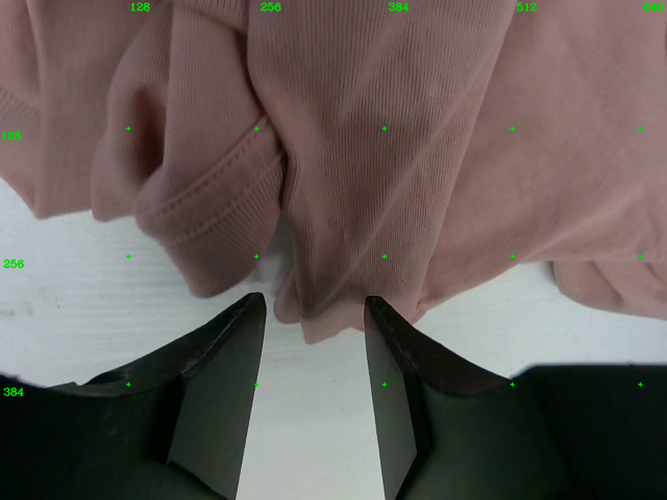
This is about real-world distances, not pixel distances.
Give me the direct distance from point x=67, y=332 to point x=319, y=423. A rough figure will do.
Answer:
about 0.13 m
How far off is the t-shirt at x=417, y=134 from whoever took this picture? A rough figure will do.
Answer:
about 0.11 m
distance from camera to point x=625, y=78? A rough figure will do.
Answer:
about 0.13 m
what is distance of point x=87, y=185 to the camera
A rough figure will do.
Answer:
about 0.11 m
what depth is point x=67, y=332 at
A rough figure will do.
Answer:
about 0.15 m
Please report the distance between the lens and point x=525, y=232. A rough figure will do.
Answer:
about 0.15 m
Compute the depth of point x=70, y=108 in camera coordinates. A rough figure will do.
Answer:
about 0.10 m
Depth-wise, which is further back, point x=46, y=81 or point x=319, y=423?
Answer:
point x=319, y=423
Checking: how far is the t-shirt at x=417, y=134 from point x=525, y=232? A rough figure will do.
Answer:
about 0.07 m
